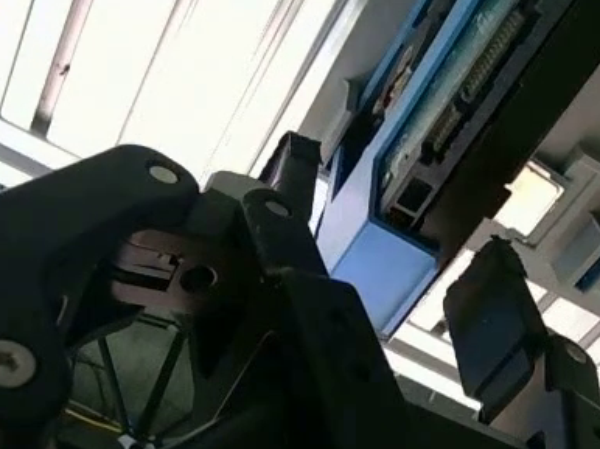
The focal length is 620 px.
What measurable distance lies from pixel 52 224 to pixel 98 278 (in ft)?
0.05

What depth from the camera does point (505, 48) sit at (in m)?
0.13

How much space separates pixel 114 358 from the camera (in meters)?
1.50

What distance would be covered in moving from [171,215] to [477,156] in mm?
73

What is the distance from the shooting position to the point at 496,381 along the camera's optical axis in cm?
12.0

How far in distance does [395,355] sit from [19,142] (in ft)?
0.77

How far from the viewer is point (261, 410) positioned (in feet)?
0.25

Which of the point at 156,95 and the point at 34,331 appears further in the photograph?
the point at 156,95

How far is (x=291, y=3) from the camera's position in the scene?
0.910 ft

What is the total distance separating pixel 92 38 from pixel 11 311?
0.825 feet

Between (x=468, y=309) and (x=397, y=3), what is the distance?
0.558 ft

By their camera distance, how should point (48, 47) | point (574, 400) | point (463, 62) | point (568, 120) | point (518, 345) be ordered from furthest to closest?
point (48, 47), point (568, 120), point (463, 62), point (518, 345), point (574, 400)

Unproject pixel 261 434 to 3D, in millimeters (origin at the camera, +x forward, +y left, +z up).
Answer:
(73, 5, -25)

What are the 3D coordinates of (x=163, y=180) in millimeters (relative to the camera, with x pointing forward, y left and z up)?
(104, 22, 7)

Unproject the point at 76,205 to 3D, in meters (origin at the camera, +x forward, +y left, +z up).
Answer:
(0.090, 0.031, 0.003)

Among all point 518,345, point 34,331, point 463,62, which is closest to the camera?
point 34,331

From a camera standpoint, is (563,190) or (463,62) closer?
(463,62)

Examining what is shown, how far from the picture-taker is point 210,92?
0.30m

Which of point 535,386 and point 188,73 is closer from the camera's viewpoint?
point 535,386

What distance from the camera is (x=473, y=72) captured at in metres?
0.13

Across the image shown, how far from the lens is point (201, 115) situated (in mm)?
307

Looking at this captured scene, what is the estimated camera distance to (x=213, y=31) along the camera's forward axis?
287mm

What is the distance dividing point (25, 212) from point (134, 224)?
15 millimetres
